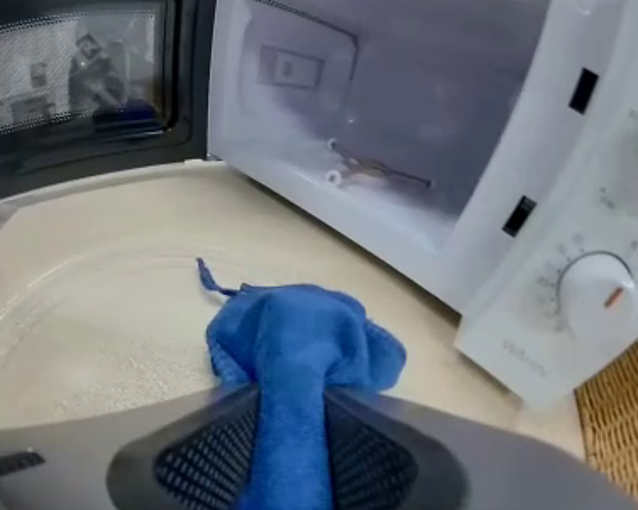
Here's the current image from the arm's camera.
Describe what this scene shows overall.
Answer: A gripper is holding a blue cloth over a pale surface, in front of a white microwave. The microwave's door is open, showing its empty-looking interior with a small turntable support on the floor. A control dial is on the right side of the microwave, and part of something woven, like wicker, shows at the right edge.
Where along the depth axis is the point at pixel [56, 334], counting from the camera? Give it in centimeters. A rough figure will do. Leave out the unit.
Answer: 10
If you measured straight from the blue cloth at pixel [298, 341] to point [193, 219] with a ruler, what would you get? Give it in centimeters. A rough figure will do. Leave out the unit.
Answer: 17
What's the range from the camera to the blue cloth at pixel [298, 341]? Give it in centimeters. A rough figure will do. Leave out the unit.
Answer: 11
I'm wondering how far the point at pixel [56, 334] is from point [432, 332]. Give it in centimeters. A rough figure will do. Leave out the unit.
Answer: 26
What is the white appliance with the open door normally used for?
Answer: Heating or cooking food
